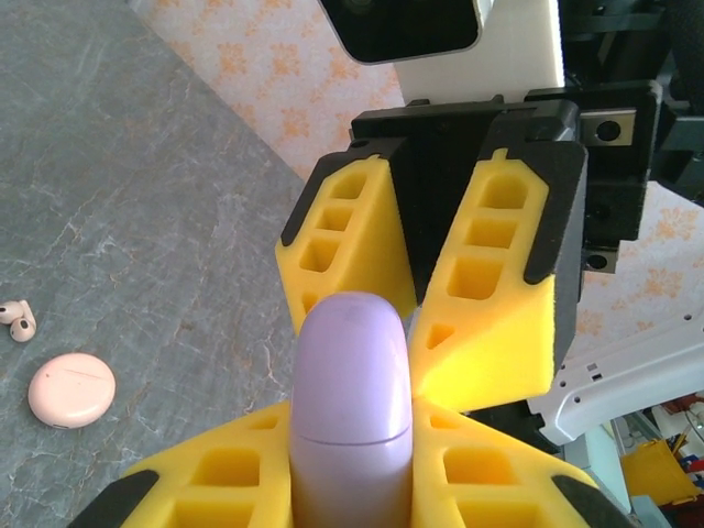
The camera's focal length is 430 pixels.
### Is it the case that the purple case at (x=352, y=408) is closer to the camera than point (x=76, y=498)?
Yep.

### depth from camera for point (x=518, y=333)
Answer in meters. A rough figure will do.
About 0.09m.

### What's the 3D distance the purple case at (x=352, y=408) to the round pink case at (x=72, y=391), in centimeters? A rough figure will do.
About 29cm.

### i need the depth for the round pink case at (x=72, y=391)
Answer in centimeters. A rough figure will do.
About 28cm.

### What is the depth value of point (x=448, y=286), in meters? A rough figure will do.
About 0.10m.

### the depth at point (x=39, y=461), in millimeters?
About 262mm.

